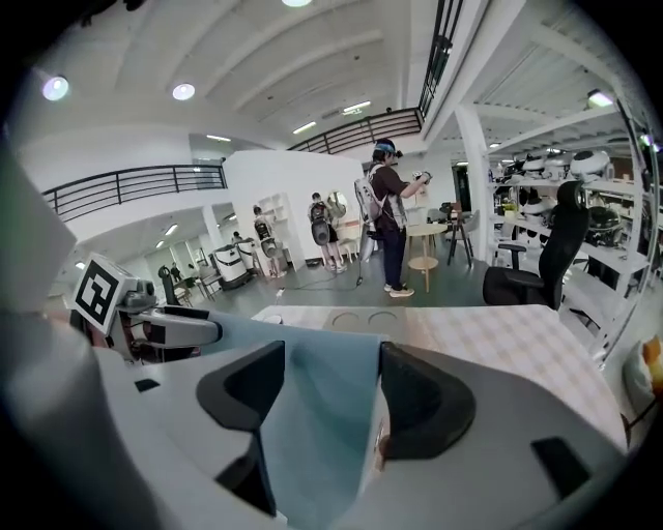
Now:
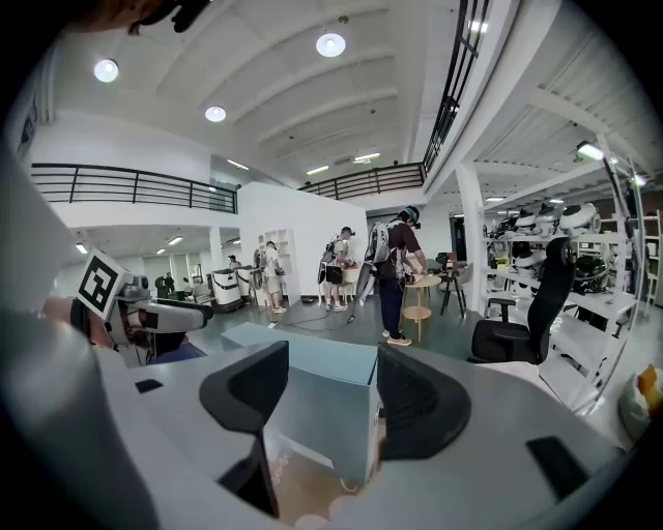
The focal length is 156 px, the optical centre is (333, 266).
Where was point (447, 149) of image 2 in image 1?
[443, 91]
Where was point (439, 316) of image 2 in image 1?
[446, 266]
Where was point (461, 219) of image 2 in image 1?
[464, 168]
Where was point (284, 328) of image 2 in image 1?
[291, 296]
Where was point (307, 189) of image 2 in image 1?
[296, 149]
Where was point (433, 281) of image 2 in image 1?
[438, 228]
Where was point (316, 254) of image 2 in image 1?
hidden
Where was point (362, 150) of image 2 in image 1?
[350, 100]
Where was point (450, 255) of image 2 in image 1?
[454, 205]
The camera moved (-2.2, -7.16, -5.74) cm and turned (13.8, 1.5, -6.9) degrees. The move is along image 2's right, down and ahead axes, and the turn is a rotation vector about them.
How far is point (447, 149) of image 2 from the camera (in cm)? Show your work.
In image 1: (443, 91)
Lens distortion: too large to triangulate
Estimated depth ≈ 186.4 cm
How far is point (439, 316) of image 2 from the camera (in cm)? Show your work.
In image 1: (446, 266)
Lens distortion: too large to triangulate
Estimated depth ≈ 211.9 cm
